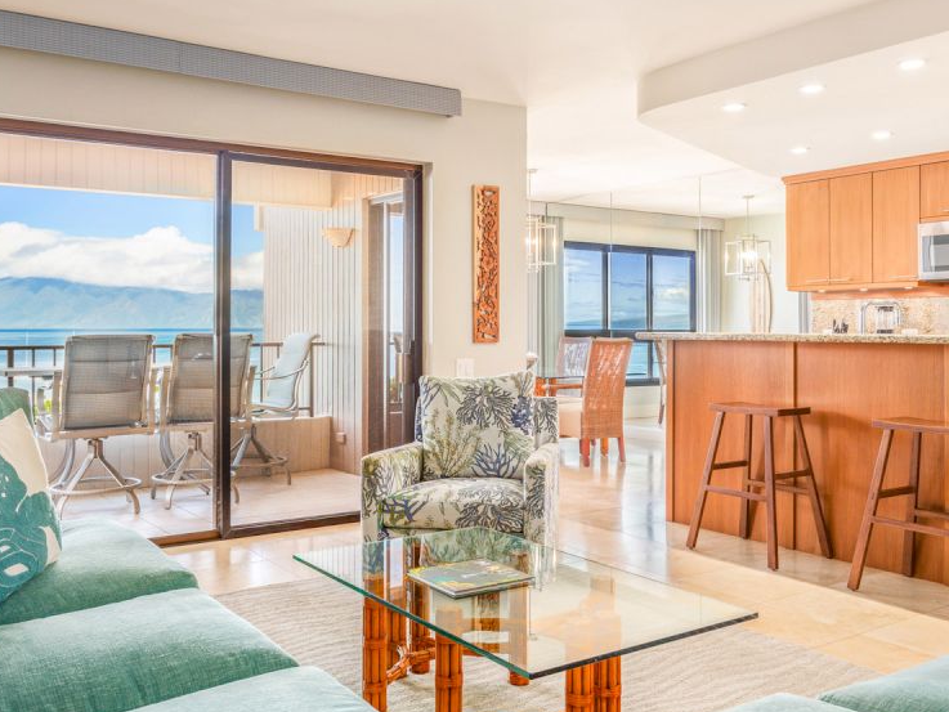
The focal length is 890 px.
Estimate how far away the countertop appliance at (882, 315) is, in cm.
727.3
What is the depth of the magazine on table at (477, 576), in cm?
238.9
